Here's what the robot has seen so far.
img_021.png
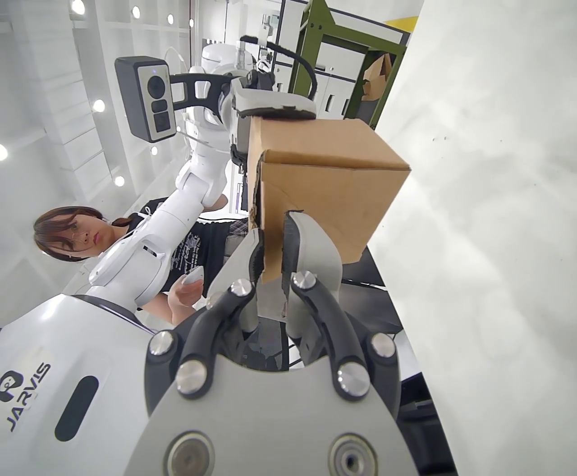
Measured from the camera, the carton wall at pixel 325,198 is twelve centimetres away.
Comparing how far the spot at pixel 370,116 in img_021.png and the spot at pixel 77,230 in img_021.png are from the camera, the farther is the spot at pixel 370,116 in img_021.png.
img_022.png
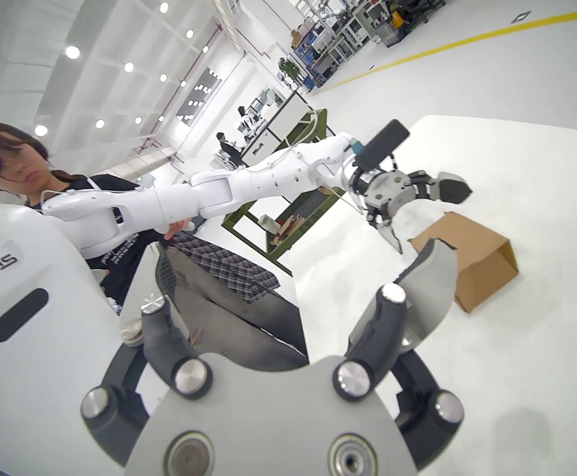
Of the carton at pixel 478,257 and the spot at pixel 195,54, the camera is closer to the carton at pixel 478,257.
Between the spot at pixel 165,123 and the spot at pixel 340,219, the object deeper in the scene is the spot at pixel 165,123.
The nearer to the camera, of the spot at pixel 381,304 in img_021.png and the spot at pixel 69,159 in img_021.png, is the spot at pixel 381,304 in img_021.png.
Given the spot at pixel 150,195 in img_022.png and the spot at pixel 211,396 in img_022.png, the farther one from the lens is the spot at pixel 150,195 in img_022.png.
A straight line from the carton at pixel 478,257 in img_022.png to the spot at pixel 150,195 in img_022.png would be fifty-eight centimetres long.
